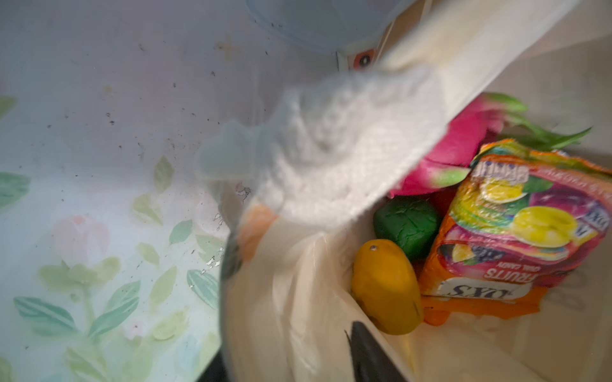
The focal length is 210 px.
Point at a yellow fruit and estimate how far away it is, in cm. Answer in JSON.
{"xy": [545, 227], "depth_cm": 15.7}
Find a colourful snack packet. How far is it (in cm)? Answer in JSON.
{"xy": [526, 223], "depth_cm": 15.9}
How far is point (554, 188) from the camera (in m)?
0.153
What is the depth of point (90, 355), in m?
0.195
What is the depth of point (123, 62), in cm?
19.1
